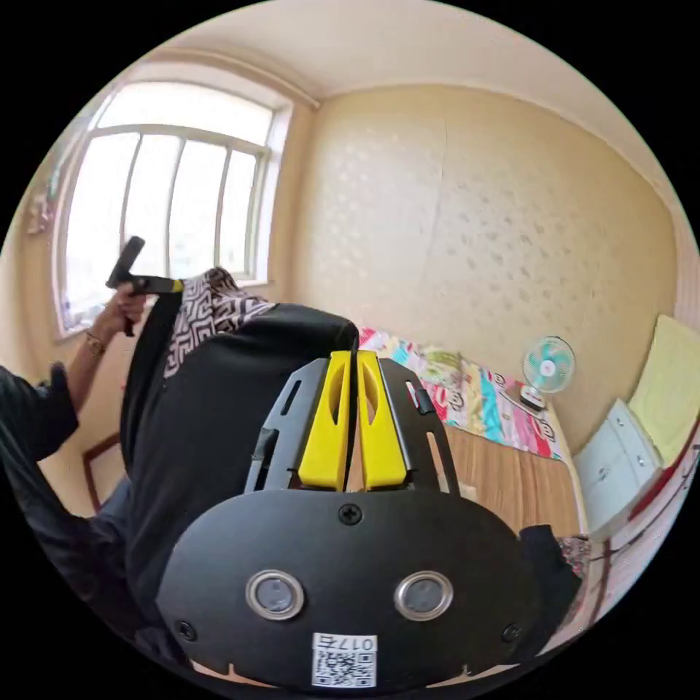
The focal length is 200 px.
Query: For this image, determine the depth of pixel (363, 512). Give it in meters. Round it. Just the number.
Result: 0.04
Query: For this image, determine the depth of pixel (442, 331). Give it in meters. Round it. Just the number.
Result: 1.48
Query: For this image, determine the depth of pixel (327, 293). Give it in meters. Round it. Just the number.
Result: 1.85
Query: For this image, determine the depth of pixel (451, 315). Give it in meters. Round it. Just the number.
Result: 1.40
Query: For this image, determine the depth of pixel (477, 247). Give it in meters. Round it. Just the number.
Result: 1.13
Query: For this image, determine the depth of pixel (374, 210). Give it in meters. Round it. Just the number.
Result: 1.36
